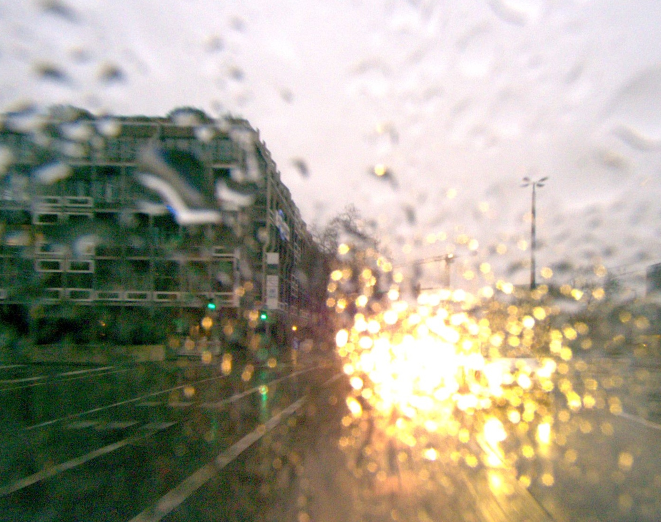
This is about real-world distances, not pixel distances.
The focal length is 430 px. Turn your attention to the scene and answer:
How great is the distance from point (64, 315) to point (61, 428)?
38425 mm

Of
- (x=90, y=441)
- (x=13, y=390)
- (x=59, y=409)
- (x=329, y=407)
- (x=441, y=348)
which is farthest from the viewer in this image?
(x=441, y=348)

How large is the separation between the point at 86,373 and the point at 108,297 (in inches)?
998

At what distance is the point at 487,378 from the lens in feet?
34.4

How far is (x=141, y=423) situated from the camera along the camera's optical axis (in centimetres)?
825

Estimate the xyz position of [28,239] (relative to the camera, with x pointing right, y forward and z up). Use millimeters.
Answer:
(-26421, 41985, 1452)

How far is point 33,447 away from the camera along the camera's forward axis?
6.87 metres

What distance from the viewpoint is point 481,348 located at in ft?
35.4

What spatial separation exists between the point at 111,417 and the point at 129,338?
1626 inches

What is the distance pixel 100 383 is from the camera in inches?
754

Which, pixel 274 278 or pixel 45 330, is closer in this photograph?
pixel 274 278

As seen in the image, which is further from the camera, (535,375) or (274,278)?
(274,278)

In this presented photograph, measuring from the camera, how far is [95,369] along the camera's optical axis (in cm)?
1869

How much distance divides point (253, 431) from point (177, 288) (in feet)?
125

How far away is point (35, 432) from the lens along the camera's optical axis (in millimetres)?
7729

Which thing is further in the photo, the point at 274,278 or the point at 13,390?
the point at 274,278

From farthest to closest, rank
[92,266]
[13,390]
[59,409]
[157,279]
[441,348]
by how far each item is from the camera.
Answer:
[157,279], [92,266], [441,348], [13,390], [59,409]

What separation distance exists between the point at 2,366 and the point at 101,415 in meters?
14.1

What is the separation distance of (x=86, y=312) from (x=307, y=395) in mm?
35449

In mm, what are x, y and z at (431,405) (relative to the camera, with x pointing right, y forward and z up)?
(2400, 9531, -3383)

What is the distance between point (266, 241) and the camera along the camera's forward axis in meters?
45.8

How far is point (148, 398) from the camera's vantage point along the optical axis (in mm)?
11410

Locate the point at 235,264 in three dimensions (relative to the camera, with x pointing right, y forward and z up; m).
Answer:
(-8.19, 39.95, -0.58)
